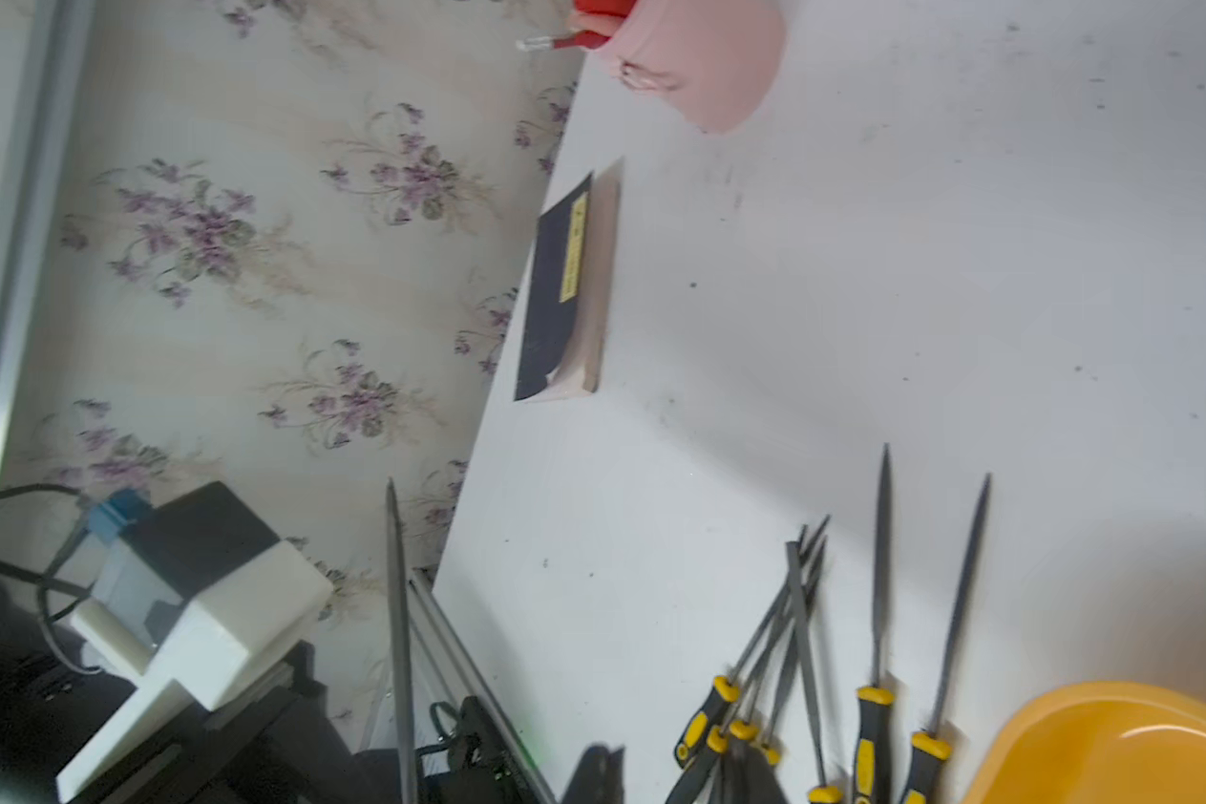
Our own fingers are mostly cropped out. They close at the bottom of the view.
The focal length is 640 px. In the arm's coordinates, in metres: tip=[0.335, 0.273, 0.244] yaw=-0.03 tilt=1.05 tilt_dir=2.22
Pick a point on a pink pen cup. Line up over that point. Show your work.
Pink pen cup: pixel (695, 47)
Spot straight below the gripper: (1056, 694)
Gap right in the image: about -0.159 m
Gap up in the image: about 0.350 m
Image right, in the arm's axes = (cos(yaw), sin(yaw)) = (cos(-0.03), sin(-0.03)) = (1.000, -0.030)
Image up, in the arm's axes = (-sin(yaw), cos(yaw)) = (0.030, 1.000)
Move = gap right * image right + gap up * image up = -0.159 * (1.000, -0.030) + 0.350 * (0.030, 1.000) = (-0.148, 0.355) m
New position = tip + move = (0.335, 0.273) + (-0.148, 0.355) = (0.187, 0.628) m
Distance to move = sqrt((-0.148)^2 + 0.355^2) = 0.385 m
Already lined up (within 0.02 m)? 0.385 >= 0.02, so no
